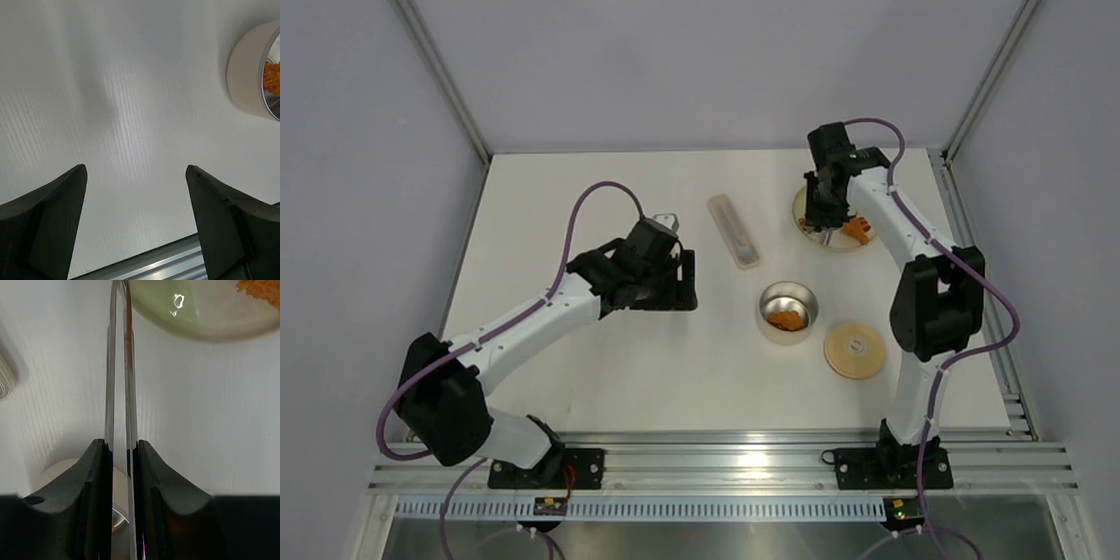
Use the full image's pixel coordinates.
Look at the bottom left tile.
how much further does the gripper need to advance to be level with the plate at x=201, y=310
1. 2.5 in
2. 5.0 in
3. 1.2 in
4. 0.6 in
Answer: 2
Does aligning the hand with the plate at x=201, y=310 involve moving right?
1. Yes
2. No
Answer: 1
